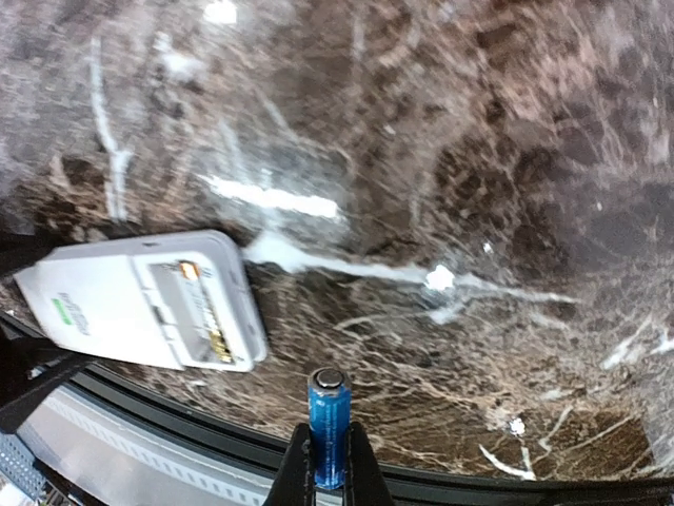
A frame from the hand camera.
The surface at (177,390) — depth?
174 millimeters
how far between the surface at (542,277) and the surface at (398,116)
66 millimeters
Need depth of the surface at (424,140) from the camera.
89 millimeters
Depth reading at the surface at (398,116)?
87 millimeters
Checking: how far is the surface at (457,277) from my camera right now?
106 millimeters
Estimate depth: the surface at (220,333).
121 millimeters
